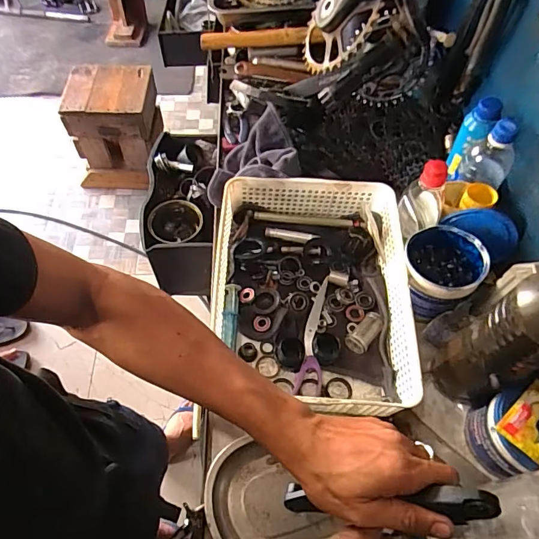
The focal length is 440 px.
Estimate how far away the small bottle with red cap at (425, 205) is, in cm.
60.7
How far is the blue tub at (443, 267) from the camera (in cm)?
59.6
